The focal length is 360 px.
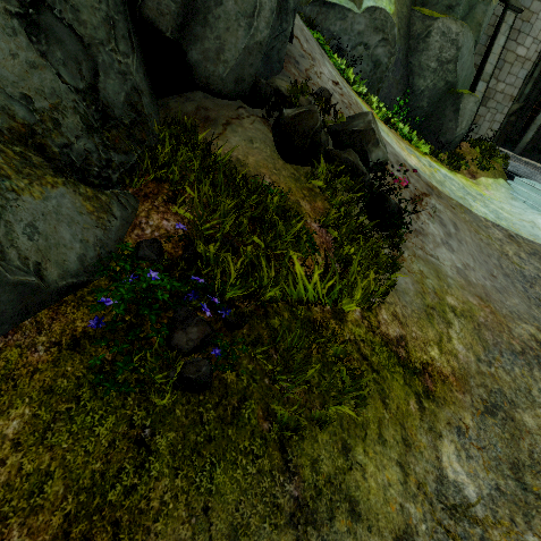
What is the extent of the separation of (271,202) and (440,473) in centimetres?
317

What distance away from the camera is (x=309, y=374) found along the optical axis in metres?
2.92

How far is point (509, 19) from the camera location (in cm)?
1386

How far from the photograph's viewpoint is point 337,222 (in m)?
4.58

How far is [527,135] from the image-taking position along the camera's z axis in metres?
20.0

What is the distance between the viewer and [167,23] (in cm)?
418

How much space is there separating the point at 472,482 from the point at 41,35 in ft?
18.6

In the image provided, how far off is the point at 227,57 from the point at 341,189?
90.1 inches

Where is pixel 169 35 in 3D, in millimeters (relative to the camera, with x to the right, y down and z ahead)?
(-1176, -2796, 4246)

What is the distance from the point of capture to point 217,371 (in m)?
2.88

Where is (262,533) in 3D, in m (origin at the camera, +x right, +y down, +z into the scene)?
(-0.03, 1.61, 2.37)

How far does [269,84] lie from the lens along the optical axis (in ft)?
16.9

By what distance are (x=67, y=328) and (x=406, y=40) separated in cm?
1293

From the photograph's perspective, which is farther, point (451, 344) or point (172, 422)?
point (451, 344)

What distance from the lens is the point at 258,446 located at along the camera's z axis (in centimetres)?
268

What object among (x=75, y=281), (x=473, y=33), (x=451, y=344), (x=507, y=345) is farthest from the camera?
(x=473, y=33)

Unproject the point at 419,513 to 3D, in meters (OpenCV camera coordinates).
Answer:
(1.20, 1.93, 2.94)

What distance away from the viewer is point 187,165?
3.97 meters

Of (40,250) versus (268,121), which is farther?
(268,121)

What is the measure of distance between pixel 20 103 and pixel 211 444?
303 centimetres

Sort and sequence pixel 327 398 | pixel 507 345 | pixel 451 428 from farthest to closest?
pixel 507 345
pixel 451 428
pixel 327 398

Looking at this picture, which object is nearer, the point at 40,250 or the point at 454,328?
the point at 40,250

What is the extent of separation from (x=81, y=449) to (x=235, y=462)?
3.04ft
